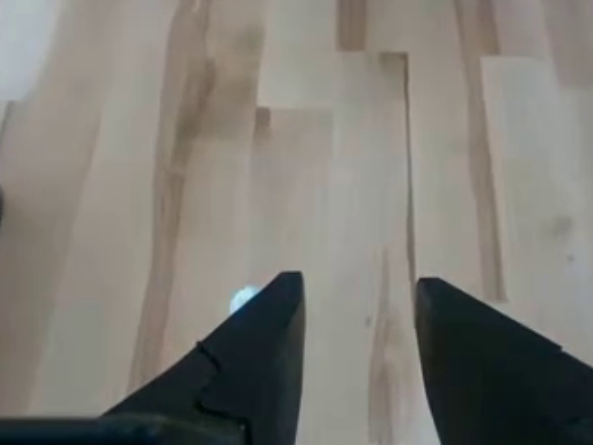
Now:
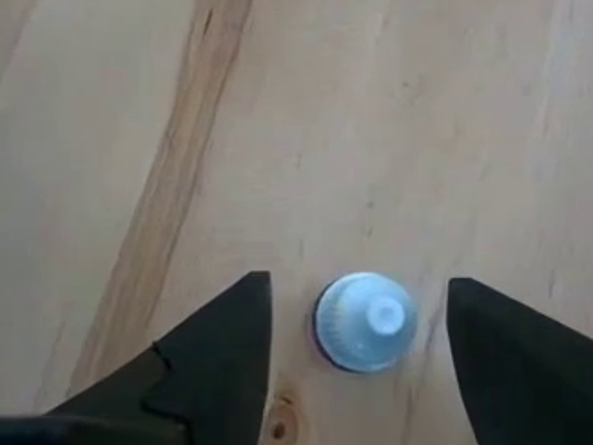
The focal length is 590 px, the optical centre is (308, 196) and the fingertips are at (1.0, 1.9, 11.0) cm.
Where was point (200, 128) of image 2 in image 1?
[169, 253]
